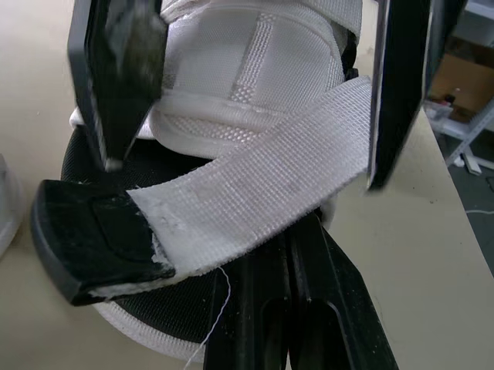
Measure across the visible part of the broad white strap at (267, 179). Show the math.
Actual size ≈ 1.9 cm
Endpoints: (249, 142), (290, 224)
Apparent size = √((290 − 249)² + (224 − 142)²) = 92 px
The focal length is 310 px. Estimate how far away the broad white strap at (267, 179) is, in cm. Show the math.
Distance from the camera = focal length × actual size / apparent size = 310 × 1.9 / 92 = 6.4 cm
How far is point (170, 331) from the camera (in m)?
0.09
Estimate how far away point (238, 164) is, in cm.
6.3
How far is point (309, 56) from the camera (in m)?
0.09
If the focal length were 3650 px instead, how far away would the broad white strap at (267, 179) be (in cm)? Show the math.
Distance from the camera = focal length × actual size / apparent size = 3650 × 1.9 / 92 = 75.4 cm
